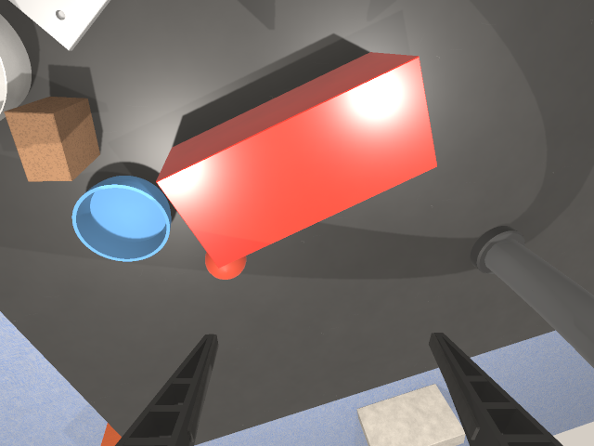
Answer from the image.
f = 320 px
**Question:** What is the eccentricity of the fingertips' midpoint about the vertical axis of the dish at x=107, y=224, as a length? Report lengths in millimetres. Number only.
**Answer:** 180

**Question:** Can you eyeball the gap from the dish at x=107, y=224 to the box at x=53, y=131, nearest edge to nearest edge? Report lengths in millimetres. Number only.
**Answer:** 23

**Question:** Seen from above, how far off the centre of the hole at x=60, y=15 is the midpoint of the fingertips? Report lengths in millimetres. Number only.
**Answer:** 206

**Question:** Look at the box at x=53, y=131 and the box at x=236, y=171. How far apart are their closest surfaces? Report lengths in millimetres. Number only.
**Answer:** 77

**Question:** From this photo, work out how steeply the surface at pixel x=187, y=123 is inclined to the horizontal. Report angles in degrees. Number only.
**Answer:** 0

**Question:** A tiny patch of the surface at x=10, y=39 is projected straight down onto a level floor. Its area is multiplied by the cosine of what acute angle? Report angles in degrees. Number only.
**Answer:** 81

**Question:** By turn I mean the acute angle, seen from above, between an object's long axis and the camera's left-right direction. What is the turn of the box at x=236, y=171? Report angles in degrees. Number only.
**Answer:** 22

